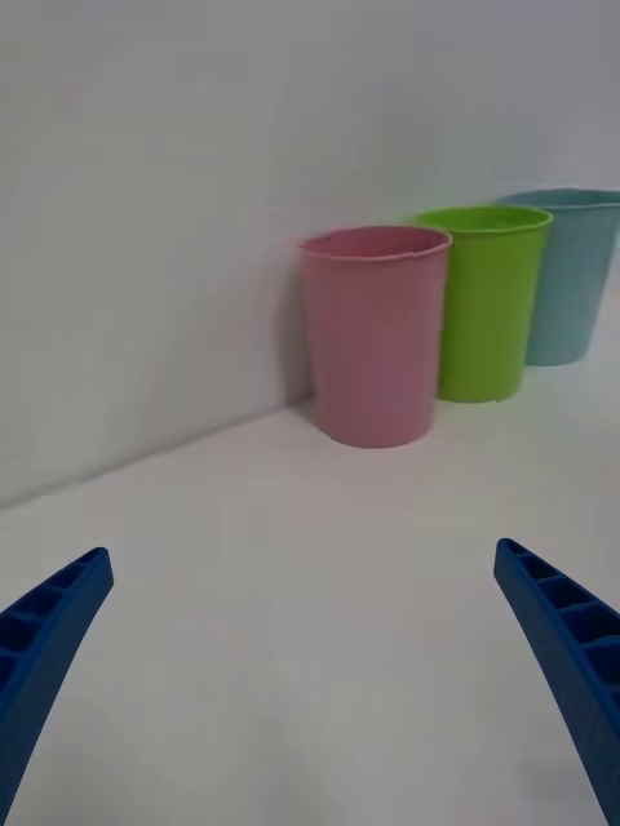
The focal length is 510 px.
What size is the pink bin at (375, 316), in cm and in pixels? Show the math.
Real size ≈ 26.8 cm
Opposite edges: (376, 226), (376, 447)
Size in pixels = 447 - 226 = 221 px
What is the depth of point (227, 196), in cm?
54.3
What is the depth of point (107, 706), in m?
0.344
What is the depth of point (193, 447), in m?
0.628
